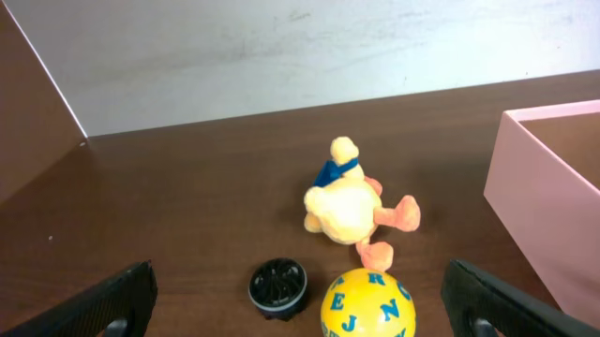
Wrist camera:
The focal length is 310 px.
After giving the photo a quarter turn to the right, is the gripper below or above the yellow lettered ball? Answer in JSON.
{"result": "above"}

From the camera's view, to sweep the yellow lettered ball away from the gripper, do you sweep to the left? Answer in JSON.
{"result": "no"}

